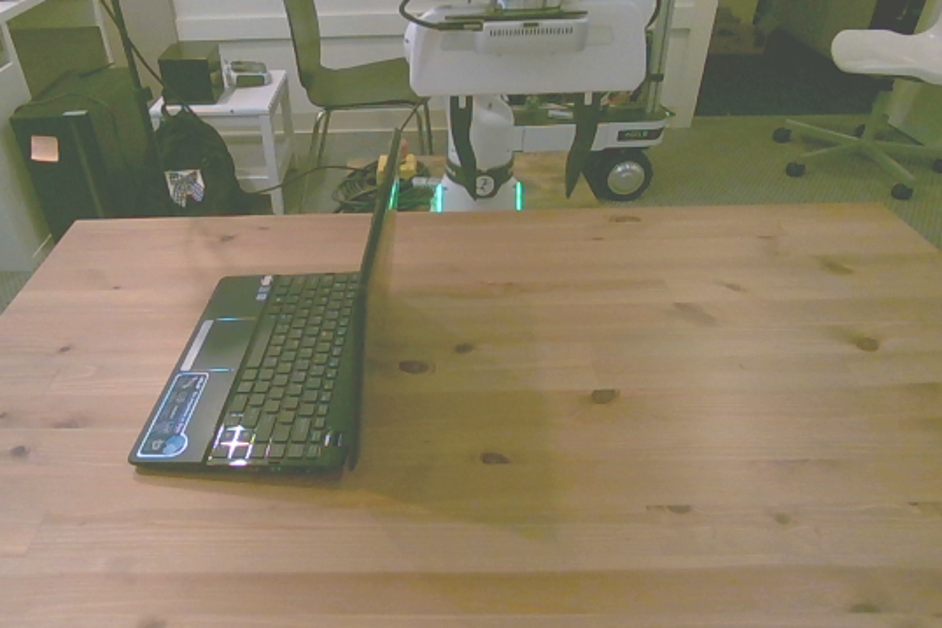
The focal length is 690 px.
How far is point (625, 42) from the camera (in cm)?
55.8
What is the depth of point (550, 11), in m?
0.548
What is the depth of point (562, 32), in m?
0.563
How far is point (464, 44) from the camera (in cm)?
57.8
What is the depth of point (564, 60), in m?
0.570
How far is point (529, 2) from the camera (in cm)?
54.4
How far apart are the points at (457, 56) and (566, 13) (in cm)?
9.3
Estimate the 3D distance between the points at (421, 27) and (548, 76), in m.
0.114
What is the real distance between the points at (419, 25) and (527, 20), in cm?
8.8
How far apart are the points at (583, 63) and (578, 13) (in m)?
0.040
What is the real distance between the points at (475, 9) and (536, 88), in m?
0.085
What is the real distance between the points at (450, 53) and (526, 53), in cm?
6.2
